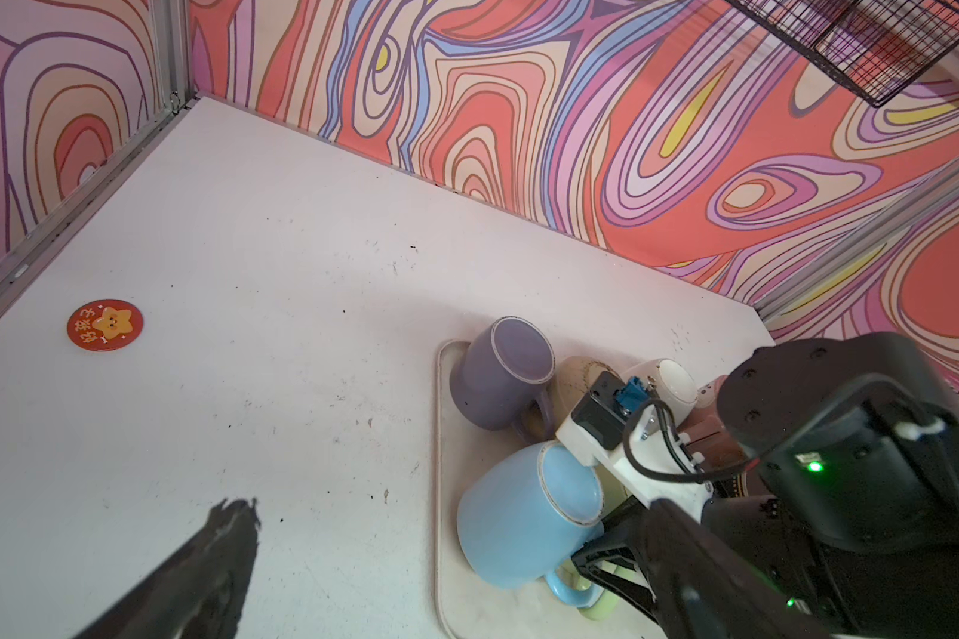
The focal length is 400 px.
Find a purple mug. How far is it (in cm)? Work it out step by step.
Pixel: (499, 380)
Endpoints: (500, 318), (503, 428)
Span in pixels = √((503 − 500)² + (428 − 318)²) = 110 px
Physical span ≈ 10.9 cm
Depth = focal length × physical span / span in pixels = 400 × 10.9 / 110 = 39.6 cm
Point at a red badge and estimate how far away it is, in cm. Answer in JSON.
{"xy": [104, 325], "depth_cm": 33.9}
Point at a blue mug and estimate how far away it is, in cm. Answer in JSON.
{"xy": [519, 522], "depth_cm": 29.0}
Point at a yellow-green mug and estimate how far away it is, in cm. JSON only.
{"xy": [596, 611], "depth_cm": 34.5}
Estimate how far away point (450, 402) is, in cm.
43.1
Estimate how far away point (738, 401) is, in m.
0.182
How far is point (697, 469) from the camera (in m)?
0.237
